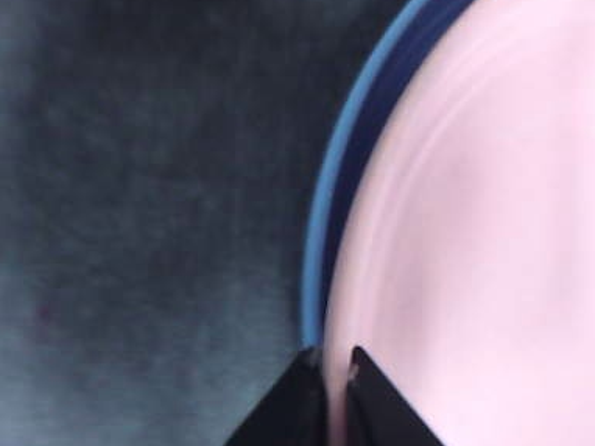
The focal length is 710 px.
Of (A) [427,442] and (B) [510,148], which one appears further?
(B) [510,148]

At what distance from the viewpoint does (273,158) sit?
16.8 cm

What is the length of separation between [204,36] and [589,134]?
96 millimetres

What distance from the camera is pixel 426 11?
0.185m

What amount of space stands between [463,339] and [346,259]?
5.3cm

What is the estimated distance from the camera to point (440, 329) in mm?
150

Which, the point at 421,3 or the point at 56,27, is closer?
the point at 56,27

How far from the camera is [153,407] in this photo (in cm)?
15.6

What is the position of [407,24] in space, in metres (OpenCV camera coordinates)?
(0.028, -0.051, 0.179)

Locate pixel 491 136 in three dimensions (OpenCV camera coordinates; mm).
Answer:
(43, -19, 155)

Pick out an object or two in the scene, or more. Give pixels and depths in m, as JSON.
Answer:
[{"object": "pink plate", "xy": [570, 279], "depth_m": 0.168}, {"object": "blue plate", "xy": [326, 233], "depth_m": 0.172}]

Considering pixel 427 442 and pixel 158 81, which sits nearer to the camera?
pixel 427 442

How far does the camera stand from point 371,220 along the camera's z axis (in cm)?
11.5

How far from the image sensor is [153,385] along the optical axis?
6.16 inches

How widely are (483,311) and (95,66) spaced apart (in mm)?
100

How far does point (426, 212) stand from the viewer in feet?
0.481

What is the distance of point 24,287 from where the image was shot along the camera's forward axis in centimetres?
14.7
